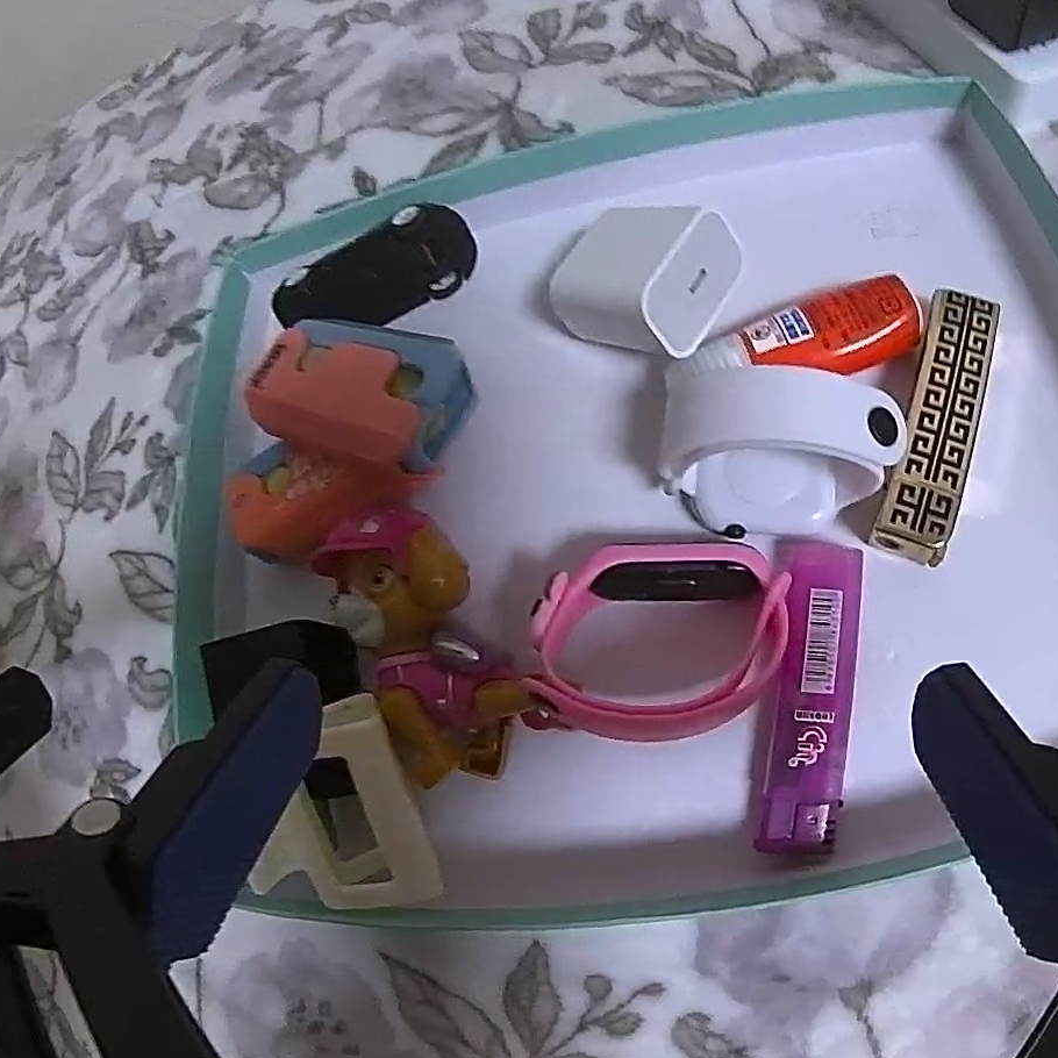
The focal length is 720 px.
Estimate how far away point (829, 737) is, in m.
0.160
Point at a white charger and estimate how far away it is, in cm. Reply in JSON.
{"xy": [651, 278], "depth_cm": 18.3}
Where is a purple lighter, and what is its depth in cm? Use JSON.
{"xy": [808, 697], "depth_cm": 16.4}
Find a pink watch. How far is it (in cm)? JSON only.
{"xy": [657, 638], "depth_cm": 18.8}
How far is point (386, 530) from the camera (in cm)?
17.6
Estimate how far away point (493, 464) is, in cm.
21.8
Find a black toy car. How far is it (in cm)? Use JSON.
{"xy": [378, 266], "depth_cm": 22.8}
